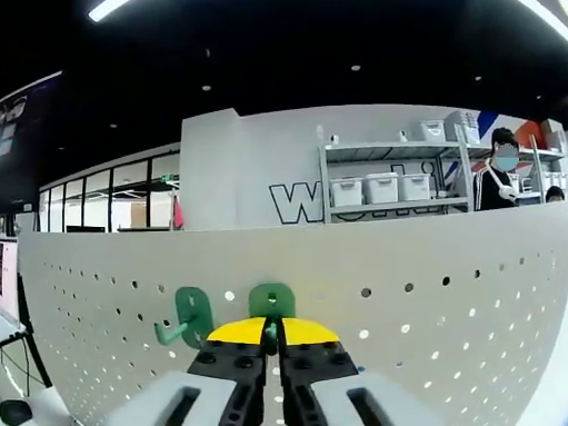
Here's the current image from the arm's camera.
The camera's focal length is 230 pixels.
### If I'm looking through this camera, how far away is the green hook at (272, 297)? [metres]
0.124 metres

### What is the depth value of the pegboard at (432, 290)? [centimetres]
11.3 centimetres

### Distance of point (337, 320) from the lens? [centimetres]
12.0 centimetres

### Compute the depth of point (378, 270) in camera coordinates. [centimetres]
11.8 centimetres

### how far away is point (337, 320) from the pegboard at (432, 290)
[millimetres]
60 millimetres

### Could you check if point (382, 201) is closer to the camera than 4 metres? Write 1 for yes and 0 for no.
1

